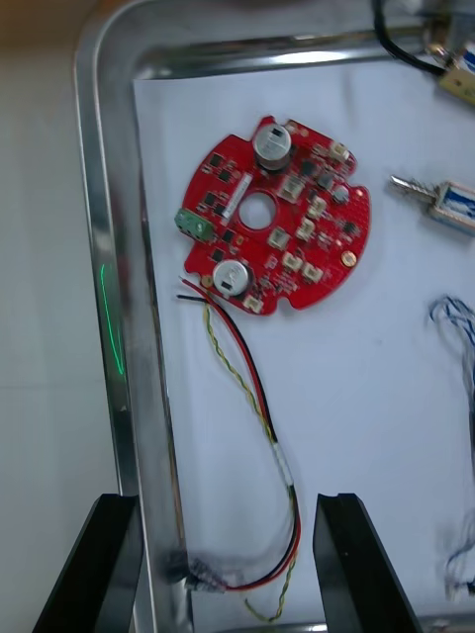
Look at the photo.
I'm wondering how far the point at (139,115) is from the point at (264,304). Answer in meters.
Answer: Around 0.112 m, point to point.
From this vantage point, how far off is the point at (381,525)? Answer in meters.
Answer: Around 0.214 m.
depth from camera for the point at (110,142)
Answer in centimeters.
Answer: About 17.0 cm.
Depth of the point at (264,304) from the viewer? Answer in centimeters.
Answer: About 18.9 cm from the camera.
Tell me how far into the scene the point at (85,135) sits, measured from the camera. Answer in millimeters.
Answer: Around 164 mm.
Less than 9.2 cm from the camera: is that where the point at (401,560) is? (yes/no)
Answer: no
